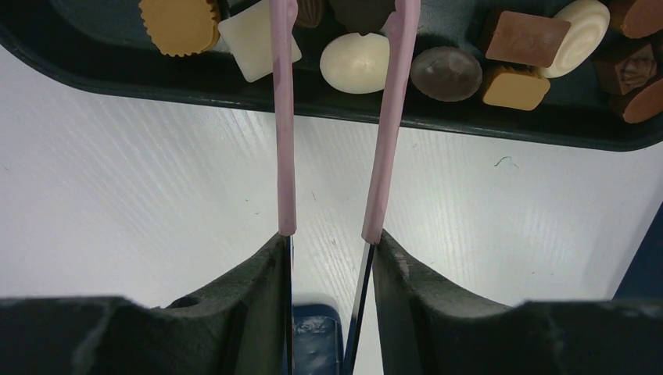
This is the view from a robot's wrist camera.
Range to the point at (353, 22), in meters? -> Depth: 0.139 meters.
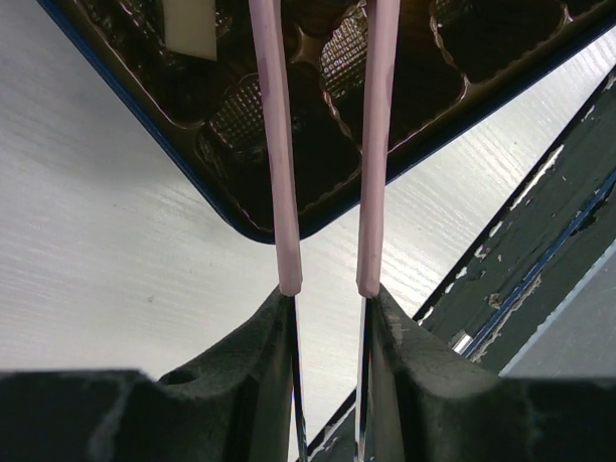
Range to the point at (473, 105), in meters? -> Depth: 0.145 meters.
